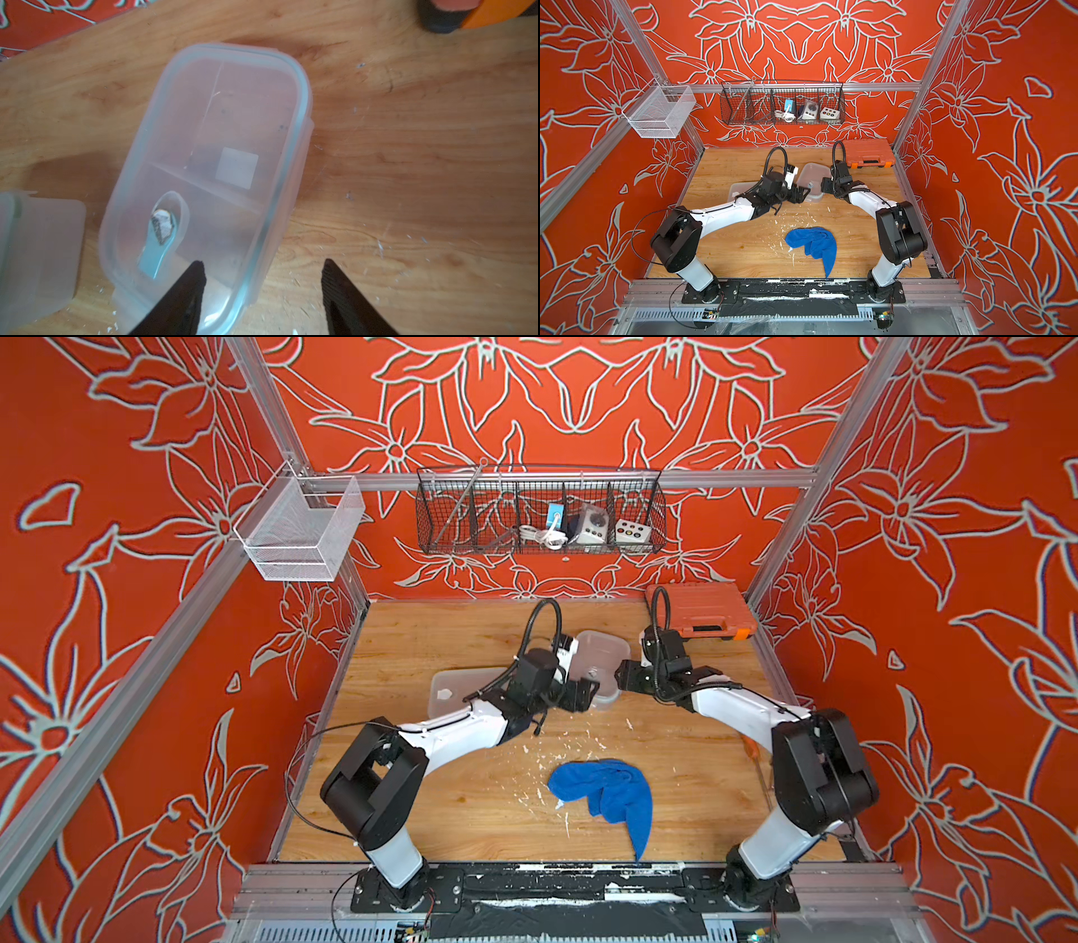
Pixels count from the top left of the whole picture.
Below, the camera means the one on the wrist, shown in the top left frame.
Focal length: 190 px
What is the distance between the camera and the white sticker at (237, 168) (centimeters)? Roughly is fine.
21 centimeters

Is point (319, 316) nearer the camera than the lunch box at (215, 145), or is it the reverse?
point (319, 316)

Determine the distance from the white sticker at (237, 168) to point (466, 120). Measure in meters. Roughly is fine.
0.20 meters

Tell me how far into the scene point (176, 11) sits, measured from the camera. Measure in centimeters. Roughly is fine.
29 centimeters

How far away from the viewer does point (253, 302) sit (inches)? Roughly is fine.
7 inches

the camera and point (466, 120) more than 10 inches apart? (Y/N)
N

